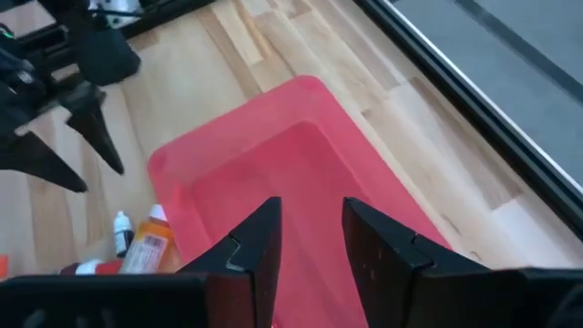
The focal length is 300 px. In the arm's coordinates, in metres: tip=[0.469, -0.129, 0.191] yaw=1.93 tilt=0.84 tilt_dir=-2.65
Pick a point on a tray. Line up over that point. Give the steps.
Tray: pixel (301, 173)
Where the gripper would land: (331, 274)
Error right in the image ≈ -0.028 m
Error up in the image ≈ 0.105 m
Image right, in the arm's axes = (cos(yaw), sin(yaw)) = (cos(1.93), sin(1.93)) = (-0.352, 0.936)
Image up, in the arm's axes = (-sin(yaw), cos(yaw)) = (-0.936, -0.352)
Move = error right * image right + error up * image up = -0.028 * (-0.352, 0.936) + 0.105 * (-0.936, -0.352) = (-0.088, -0.063) m
Target = tip + move = (0.469, -0.129) + (-0.088, -0.063) = (0.381, -0.192) m
Distance to move = sqrt((-0.088)^2 + (-0.063)^2) = 0.108 m
Already lined up (within 0.02 m)? 0.108 >= 0.02, so no
